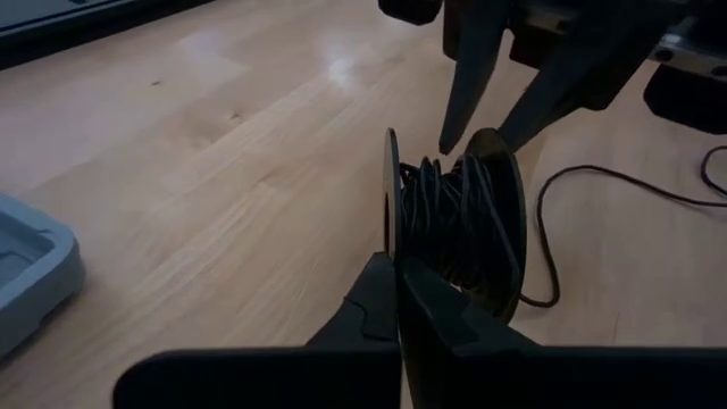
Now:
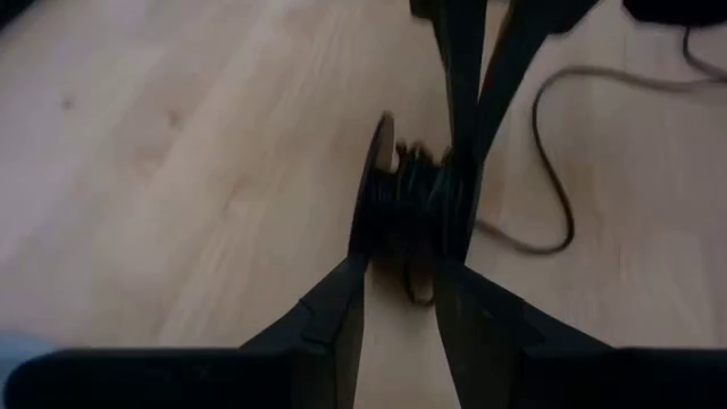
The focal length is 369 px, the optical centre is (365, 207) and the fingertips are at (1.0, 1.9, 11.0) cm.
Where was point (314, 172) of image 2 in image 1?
[341, 180]
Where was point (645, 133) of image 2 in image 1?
[654, 231]
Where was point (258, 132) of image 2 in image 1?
[304, 139]
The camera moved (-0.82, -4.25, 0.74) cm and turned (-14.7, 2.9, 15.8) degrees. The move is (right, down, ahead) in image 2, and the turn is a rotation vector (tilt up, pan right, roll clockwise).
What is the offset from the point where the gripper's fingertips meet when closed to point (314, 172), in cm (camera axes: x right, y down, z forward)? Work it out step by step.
Same point in image 1: (341, 180)
Lens distortion: small
Corrected for the turn = (341, 180) rotated by (14.7, -2.9, -15.8) degrees = (300, 93)
Disparity in y = 93 - 172 = -79 px
Pixels from centre = 93 - 207 = -114 px
Depth = (focal length * move down - pixels from centre * move ahead) / disparity = (369 * (-4.25) - (-114) * 0.74) / (-79) = (-1568.25 - (-84.36)) / (-79) = -1483.89 / (-79) = 18.8 cm
Right of the camera = (x - centre x) * depth / focal length = (314 - 365) * 18.8 / 369 = -2.6 cm
Down from the camera = (y - centre y) * depth / focal length = (172 - 207) * 18.8 / 369 = -1.8 cm
Offset = (right, down, depth) - fingertips = (-2.6, -1.8, 18.8) - (1.0, 1.9, 11.0) = (-3.6, -3.7, 7.8) cm
Between the fingers? no
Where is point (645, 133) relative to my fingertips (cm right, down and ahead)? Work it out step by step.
Same point in image 1: (654, 231)
Lens distortion: small
Corrected for the turn = (654, 231) rotated by (14.7, -2.9, -15.8) degrees = (619, 59)
Disparity in y = 59 - 133 = -74 px
Pixels from centre = 59 - 207 = -148 px
Depth = (focal length * move down - pixels from centre * move ahead) / disparity = (369 * (-4.25) - (-148) * 0.74) / (-74) = (-1568.25 - (-109.52)) / (-74) = -1458.73 / (-74) = 19.7 cm
Right of the camera ~ 15.2 cm
Down from the camera ~ -4.0 cm
Offset = (right, down, depth) - fingertips = (15.2, -4.0, 19.7) - (1.0, 1.9, 11.0) = (14.2, -5.9, 8.7) cm
Between the fingers? no
